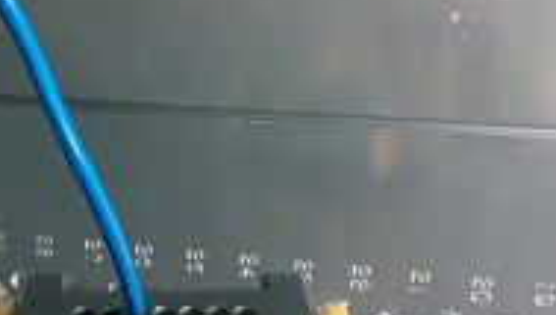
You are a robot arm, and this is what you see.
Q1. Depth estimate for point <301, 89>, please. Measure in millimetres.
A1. 314 millimetres

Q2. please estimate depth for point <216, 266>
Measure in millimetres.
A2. 326 millimetres

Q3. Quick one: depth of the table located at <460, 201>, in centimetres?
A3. 31.3 centimetres

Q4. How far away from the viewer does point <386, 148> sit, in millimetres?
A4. 313 millimetres

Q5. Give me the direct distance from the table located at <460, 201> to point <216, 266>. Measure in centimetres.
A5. 8.8 centimetres

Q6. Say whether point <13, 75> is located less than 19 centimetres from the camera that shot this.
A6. no

